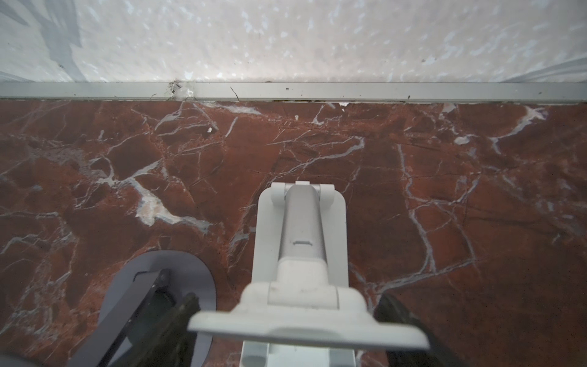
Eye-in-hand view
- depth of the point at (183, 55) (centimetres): 21
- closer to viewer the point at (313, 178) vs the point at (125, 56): point at (313, 178)
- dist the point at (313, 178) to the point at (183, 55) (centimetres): 18
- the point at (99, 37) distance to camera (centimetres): 20
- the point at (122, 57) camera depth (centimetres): 21
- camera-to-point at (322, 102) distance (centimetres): 19
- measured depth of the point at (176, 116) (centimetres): 20
